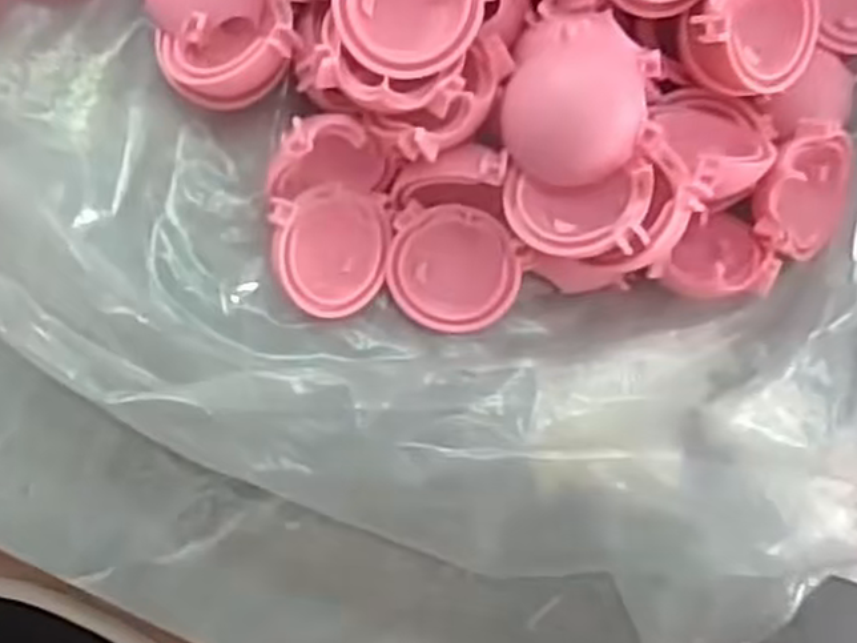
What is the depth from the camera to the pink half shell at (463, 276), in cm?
23.0
